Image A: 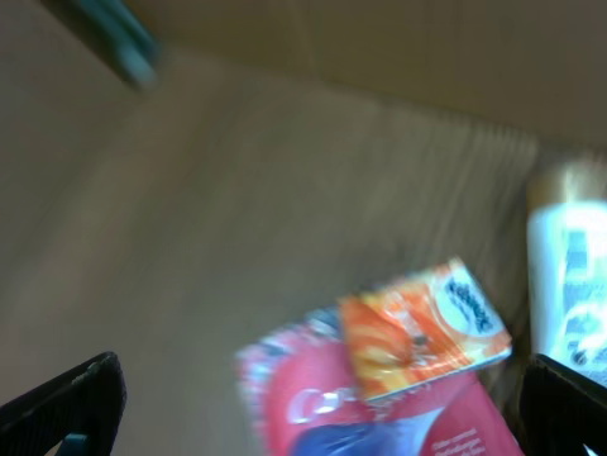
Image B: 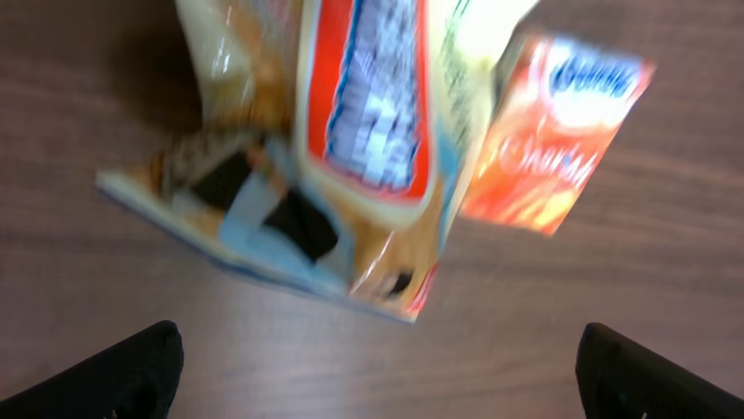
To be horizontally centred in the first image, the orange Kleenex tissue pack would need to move left.
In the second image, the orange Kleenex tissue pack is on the right.
